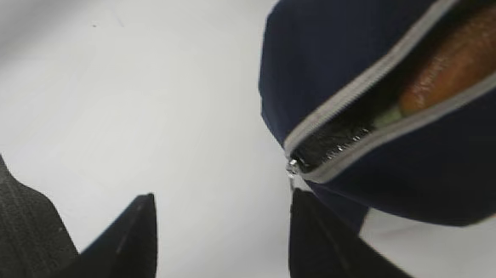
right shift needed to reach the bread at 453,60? yes
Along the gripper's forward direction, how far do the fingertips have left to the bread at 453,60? approx. 6.1 inches
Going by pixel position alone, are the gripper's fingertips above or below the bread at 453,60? below
